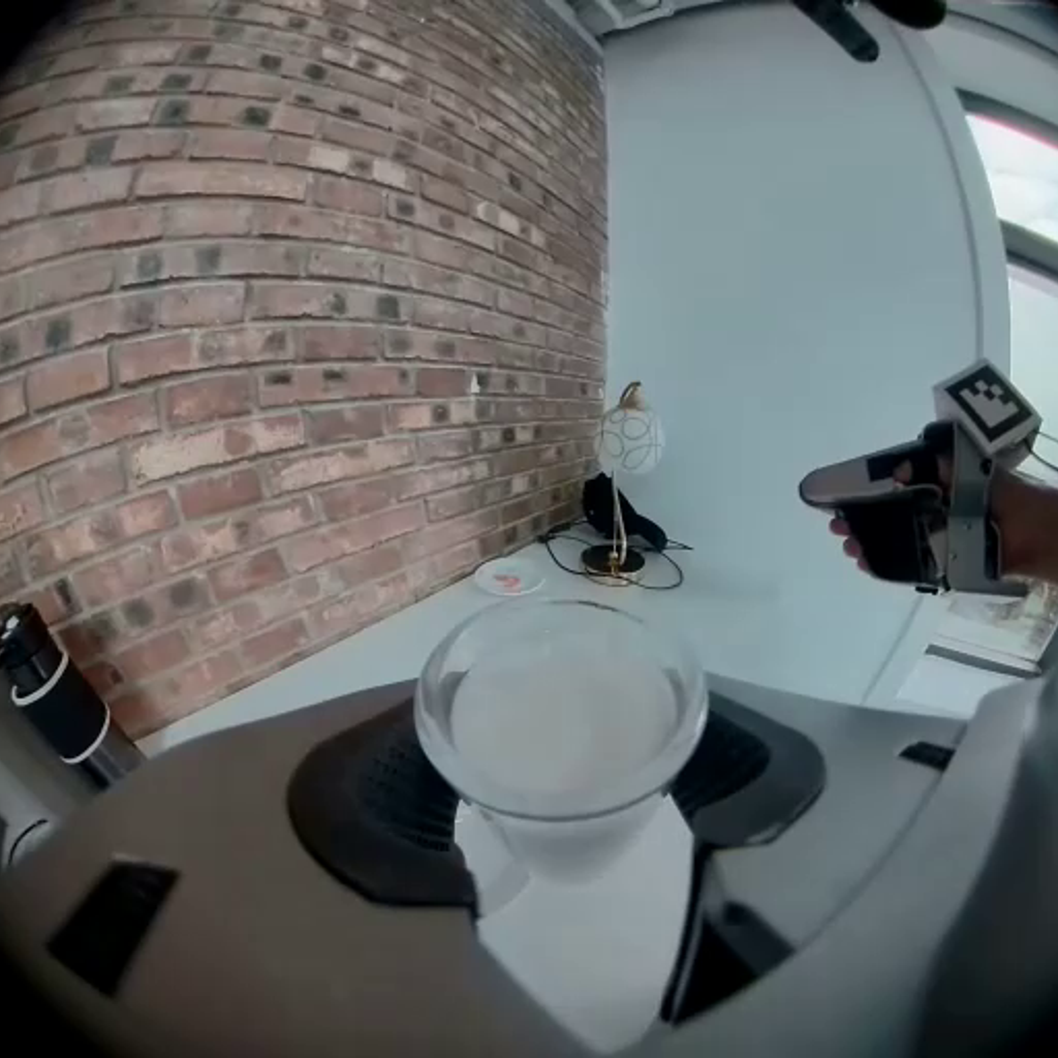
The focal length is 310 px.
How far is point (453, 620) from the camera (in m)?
0.530
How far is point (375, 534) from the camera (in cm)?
47.3
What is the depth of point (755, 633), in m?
0.505
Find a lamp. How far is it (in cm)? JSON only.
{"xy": [629, 447], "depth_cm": 50.5}
